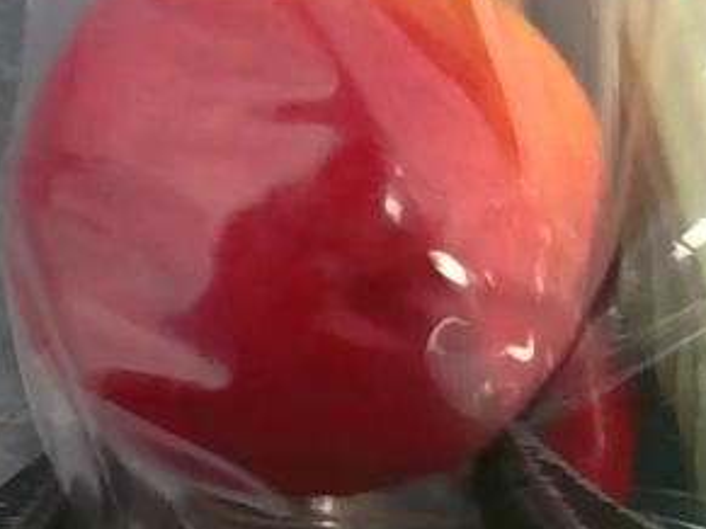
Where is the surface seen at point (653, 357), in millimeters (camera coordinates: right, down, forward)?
(50, 16, 178)

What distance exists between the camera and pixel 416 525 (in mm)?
130

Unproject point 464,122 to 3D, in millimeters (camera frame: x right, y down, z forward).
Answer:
(13, -16, 124)

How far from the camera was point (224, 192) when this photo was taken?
12.0 cm

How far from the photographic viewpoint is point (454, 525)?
5.17 inches

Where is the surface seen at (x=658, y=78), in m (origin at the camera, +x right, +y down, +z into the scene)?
(0.049, -0.029, 0.172)

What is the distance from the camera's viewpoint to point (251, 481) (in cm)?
12.5

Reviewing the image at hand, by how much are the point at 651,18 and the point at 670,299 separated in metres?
0.05

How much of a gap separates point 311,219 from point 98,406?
3.4cm

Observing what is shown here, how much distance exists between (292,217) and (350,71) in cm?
1.8

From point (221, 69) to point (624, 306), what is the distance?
0.09 m

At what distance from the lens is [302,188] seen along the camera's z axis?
0.12m

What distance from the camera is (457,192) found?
0.12 metres

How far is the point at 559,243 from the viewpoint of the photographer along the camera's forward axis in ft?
0.43

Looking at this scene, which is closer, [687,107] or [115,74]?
[115,74]

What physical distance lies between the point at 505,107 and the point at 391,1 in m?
0.02

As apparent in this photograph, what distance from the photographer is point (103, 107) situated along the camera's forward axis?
0.12m

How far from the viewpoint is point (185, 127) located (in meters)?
0.12

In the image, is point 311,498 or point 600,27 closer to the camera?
point 311,498

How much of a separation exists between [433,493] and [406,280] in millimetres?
28

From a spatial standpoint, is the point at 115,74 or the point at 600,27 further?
the point at 600,27
